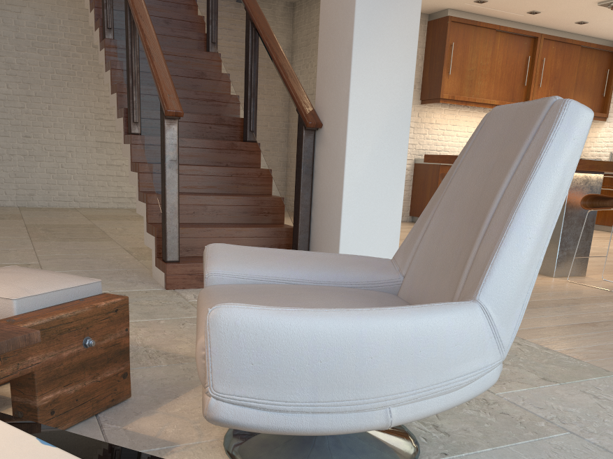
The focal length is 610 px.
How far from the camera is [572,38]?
9624mm

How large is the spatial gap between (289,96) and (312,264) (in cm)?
254

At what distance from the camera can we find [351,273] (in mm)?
2003

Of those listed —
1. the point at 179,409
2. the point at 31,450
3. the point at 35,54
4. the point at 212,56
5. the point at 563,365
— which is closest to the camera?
the point at 31,450

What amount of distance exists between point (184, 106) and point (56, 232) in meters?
1.99

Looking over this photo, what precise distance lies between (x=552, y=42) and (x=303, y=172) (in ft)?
22.5

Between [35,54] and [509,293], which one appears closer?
[509,293]

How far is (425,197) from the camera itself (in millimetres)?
8930

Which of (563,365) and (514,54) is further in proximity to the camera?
(514,54)

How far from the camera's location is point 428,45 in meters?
8.95

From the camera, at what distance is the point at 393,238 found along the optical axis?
4.01 meters

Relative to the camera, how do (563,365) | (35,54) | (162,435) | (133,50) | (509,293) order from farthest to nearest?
(35,54)
(133,50)
(563,365)
(162,435)
(509,293)

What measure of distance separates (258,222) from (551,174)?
314 centimetres

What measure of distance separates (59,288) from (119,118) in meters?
3.32

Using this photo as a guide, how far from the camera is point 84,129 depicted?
8.63 metres

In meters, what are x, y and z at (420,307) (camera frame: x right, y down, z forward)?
(0.25, 0.17, 1.32)

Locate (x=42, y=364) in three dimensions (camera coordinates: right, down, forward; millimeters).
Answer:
(-731, 370, 1655)

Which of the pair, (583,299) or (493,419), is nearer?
(493,419)

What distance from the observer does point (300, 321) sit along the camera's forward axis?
120 cm

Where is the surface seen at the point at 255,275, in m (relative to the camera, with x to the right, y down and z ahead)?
(-0.17, 0.15, 1.99)

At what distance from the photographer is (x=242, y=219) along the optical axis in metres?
4.44

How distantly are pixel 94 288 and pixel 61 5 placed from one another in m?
7.48

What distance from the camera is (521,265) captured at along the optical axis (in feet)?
4.79
